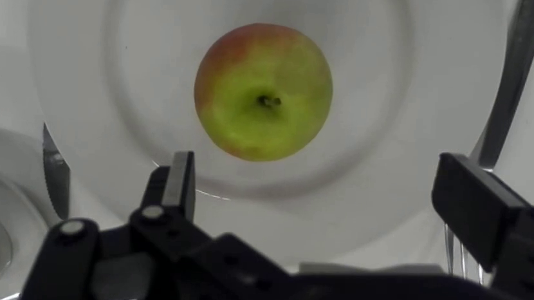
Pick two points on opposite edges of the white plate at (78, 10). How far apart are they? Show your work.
Physical size ≈ 26.7 cm
Opposite edges: (33, 73), (500, 73)
Size in pixels = 500 - 33 = 467 px
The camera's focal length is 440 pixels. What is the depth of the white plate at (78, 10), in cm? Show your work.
Distance = focal length * physical size / size in pixels = 440 * 26.7 / 467 = 25.2 cm
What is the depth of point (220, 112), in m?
0.20
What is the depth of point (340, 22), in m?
0.25
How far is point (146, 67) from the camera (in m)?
0.27
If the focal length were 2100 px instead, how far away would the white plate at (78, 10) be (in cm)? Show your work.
Distance = focal length * physical size / size in pixels = 2100 * 26.7 / 467 = 120.1 cm
